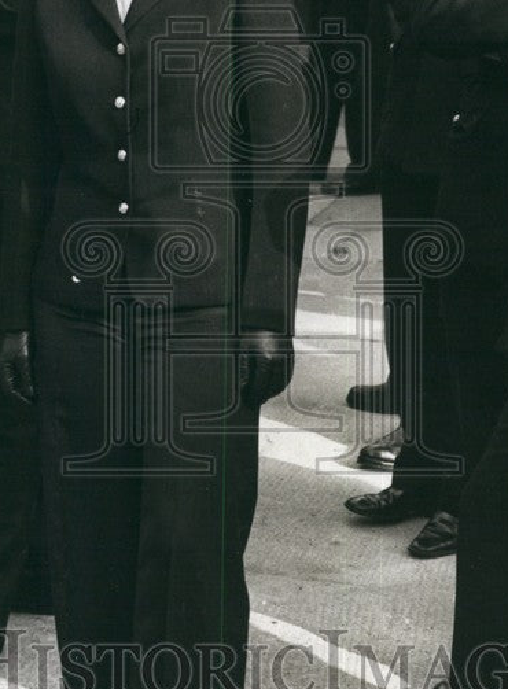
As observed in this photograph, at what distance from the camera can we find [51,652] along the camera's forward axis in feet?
17.0

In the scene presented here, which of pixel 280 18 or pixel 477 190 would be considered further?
pixel 477 190

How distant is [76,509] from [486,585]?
802mm

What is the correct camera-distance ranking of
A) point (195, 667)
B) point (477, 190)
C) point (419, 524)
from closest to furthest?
1. point (195, 667)
2. point (477, 190)
3. point (419, 524)

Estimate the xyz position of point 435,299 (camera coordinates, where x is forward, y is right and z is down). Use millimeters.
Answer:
(5943, 499, -122)

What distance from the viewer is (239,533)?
4.12 metres

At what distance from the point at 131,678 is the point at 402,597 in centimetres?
135

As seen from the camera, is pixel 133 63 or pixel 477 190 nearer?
pixel 133 63

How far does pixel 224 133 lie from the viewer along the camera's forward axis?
407 cm

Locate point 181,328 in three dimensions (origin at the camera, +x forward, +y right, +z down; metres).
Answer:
(4.08, -0.14, -0.03)

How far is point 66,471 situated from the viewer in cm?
417

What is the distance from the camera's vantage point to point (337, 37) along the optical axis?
11326mm

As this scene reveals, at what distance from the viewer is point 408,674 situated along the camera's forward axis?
495 cm

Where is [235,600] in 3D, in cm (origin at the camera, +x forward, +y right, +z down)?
(414, -4, 49)

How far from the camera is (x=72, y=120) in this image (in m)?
4.16

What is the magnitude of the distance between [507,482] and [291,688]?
1.05 meters

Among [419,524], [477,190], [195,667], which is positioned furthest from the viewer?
[419,524]

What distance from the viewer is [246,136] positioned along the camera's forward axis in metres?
4.07

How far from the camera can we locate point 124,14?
4.11 metres

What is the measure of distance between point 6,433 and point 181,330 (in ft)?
3.52

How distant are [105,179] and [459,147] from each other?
3.75 ft

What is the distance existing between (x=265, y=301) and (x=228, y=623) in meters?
0.62

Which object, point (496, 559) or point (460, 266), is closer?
point (496, 559)
